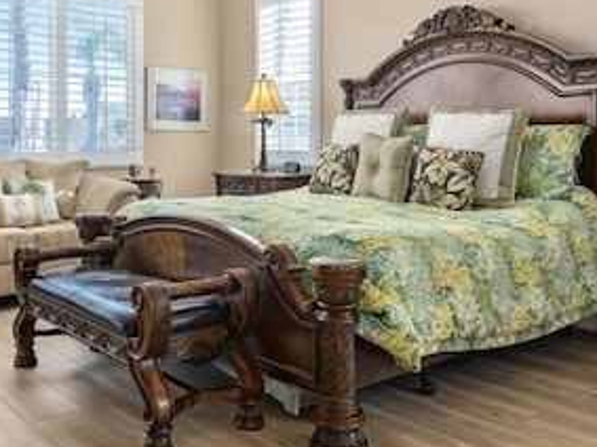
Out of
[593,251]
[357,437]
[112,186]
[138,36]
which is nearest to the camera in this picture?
[357,437]

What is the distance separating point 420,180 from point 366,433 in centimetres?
161

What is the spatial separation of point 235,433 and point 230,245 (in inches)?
28.2

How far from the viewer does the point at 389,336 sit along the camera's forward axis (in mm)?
2558

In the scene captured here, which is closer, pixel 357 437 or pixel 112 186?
pixel 357 437

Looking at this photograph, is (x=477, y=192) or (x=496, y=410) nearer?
(x=496, y=410)

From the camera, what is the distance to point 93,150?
5.95 meters

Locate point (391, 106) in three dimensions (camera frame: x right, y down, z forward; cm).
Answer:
(66, -85, 503)

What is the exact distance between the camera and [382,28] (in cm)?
525

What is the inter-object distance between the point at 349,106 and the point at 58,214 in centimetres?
234

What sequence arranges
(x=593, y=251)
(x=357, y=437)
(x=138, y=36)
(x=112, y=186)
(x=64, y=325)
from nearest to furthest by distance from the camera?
(x=357, y=437), (x=64, y=325), (x=593, y=251), (x=112, y=186), (x=138, y=36)

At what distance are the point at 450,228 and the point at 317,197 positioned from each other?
1.33m

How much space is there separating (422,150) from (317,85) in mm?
1912

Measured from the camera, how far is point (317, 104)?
5785 millimetres

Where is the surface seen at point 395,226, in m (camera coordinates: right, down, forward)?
(0.40, 0.00, 2.96)

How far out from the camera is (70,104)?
18.9 feet

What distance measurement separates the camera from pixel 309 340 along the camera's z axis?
2600 mm

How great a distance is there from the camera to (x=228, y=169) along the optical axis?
682cm

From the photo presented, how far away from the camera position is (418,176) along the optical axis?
3.95 meters

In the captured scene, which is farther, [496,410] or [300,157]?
[300,157]

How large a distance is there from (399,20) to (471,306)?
288cm

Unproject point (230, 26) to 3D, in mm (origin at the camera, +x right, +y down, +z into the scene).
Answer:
(-664, -1939, 6643)

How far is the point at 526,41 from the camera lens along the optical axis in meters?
4.23
